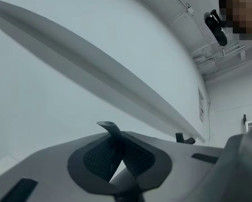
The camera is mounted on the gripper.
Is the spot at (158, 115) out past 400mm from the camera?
yes

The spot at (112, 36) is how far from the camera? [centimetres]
Roughly 36.7cm from the viewpoint.

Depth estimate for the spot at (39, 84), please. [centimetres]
29.0cm, roughly.

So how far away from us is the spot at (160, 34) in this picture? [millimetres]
Around 702mm.

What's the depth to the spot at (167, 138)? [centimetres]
Approximately 76.4cm.

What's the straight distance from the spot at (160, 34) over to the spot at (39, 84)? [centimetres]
They're about 111.4cm apart.

